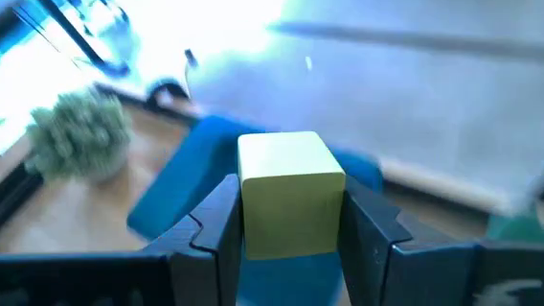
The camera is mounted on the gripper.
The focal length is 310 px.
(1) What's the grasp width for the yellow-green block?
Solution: 0.029 metres.
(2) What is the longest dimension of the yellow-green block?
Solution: 0.042 metres.
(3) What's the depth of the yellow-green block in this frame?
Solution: 0.088 metres.
